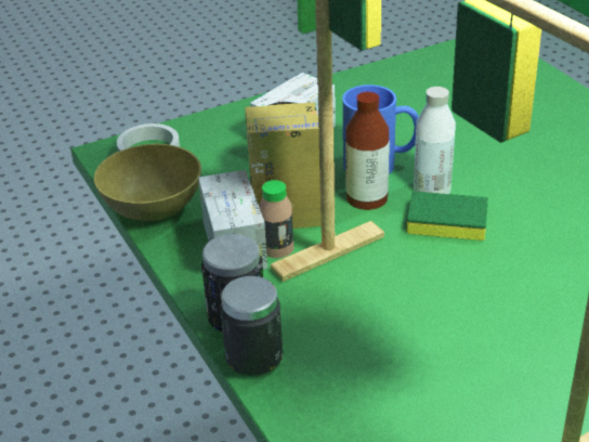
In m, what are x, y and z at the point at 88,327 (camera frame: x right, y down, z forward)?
(-0.535, 0.277, 2.623)

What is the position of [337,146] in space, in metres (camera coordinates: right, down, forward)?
(0.065, -0.113, 1.522)

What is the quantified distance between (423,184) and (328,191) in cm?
20.5

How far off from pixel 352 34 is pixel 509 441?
1.519ft

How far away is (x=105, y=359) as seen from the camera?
2527mm

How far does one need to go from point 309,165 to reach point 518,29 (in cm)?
48.6

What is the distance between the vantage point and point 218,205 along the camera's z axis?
4.199 ft

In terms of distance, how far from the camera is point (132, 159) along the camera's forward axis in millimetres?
1436

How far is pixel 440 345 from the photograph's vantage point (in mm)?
1168

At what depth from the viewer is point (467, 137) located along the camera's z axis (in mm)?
1531

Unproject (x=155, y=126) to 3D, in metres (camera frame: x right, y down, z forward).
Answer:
(-0.212, -0.145, 1.541)

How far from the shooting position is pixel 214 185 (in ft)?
4.32

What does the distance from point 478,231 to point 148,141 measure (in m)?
0.54

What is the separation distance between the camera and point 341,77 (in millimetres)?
1696

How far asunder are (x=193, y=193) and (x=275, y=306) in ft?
1.03

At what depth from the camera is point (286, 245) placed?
4.272ft

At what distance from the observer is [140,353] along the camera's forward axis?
99.92 inches
